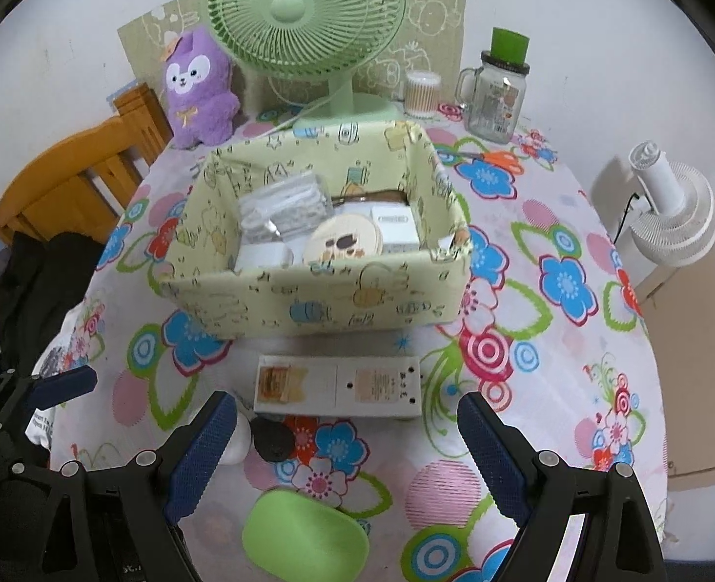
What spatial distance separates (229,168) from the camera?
253 millimetres

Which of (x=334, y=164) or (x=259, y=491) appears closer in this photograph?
(x=259, y=491)

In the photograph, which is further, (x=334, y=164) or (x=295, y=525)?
(x=334, y=164)

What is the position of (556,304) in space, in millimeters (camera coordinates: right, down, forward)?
(197, 9, 251)

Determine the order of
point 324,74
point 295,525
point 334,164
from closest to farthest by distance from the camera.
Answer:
1. point 295,525
2. point 334,164
3. point 324,74

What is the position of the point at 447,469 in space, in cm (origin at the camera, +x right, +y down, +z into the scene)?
(6.8, 12.9, 18.6)

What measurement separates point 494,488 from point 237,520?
0.654 feet

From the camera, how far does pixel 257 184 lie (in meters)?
0.273

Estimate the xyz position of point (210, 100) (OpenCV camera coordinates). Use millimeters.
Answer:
(-225, -305, 363)

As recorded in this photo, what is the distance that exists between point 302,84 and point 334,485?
1.908 ft

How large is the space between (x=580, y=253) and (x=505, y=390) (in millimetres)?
205

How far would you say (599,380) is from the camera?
0.683 feet

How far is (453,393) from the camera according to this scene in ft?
0.706

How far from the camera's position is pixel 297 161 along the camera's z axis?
10.06 inches

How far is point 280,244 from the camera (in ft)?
0.824

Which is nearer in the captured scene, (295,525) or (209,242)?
(295,525)

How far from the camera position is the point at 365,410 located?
19.5cm

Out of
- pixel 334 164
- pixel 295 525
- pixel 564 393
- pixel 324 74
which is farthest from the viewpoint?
pixel 324 74

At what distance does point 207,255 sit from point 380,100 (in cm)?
38.4

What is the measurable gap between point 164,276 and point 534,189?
422mm

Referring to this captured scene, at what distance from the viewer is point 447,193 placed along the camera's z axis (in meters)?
0.188

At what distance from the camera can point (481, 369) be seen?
8.75 inches

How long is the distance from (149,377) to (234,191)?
0.198 metres
